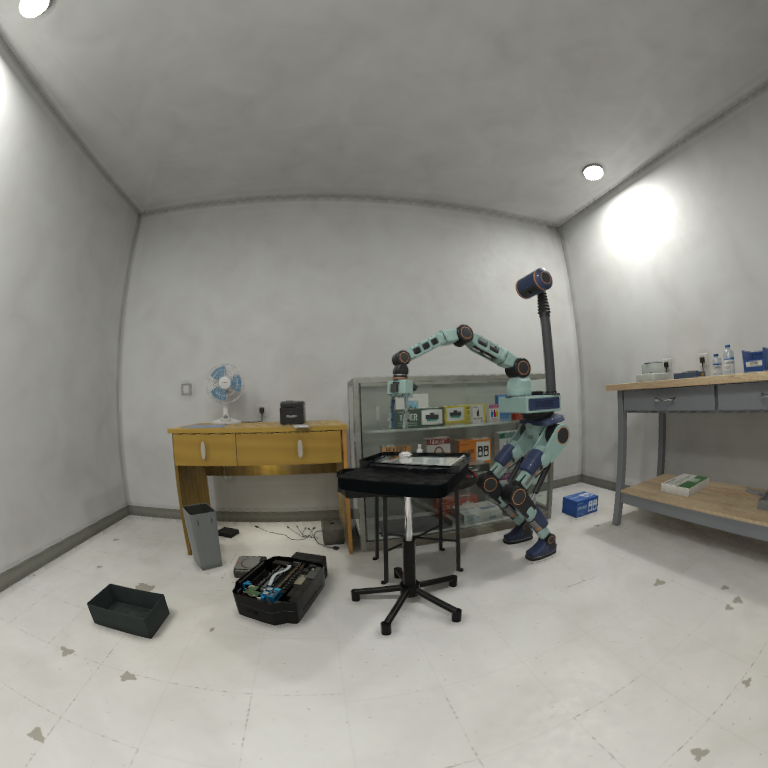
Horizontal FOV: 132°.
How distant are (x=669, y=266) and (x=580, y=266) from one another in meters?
1.021

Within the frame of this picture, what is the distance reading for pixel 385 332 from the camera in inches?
96.32

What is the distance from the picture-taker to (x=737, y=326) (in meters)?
1.165

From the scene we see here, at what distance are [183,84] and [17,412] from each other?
192.4 cm

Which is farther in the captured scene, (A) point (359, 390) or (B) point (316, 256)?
(B) point (316, 256)

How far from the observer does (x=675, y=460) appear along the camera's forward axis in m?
1.673

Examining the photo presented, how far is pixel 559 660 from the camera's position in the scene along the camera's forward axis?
0.699m

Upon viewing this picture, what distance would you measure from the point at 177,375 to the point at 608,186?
3.770 m

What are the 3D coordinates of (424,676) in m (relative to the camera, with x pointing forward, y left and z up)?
(0.745, -0.125, -0.905)

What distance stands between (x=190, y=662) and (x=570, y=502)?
2.317 meters

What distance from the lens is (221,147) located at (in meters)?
1.625

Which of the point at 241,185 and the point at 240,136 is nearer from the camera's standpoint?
the point at 240,136

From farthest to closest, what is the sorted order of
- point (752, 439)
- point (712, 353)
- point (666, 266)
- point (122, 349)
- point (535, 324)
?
point (535, 324), point (122, 349), point (666, 266), point (712, 353), point (752, 439)

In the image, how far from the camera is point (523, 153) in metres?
1.817

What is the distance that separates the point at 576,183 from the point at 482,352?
1897mm

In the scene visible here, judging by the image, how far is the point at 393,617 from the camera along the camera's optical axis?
1028 mm

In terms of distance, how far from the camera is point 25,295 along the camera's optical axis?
980 millimetres

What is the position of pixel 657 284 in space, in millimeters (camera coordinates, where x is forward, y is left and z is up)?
(1784, -2003, 729)

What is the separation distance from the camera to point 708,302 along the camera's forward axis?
136.7 cm

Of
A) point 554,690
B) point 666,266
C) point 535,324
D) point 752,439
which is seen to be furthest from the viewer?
point 535,324

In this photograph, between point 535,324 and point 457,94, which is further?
point 535,324

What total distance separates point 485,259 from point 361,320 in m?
1.223

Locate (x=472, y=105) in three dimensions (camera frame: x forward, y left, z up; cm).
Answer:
(142.2, -51.8, 163.1)
